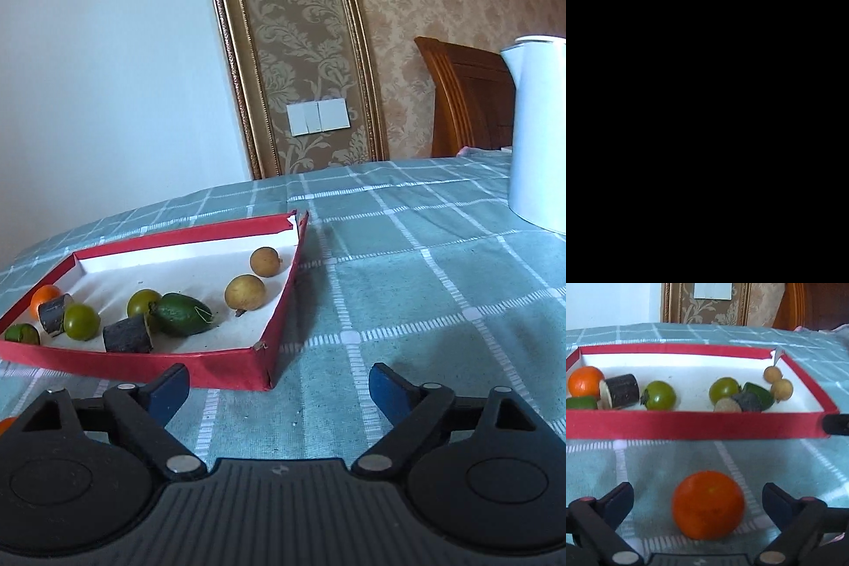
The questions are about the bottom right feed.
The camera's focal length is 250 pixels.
The red tray at (672, 424) or the loose orange at (707, 505), which one's closer? Tell me briefly.
The loose orange is nearer the lens.
Any idea how wide the loose orange at (707, 505) is, in mm? Tell me briefly.
I'd estimate 42 mm.
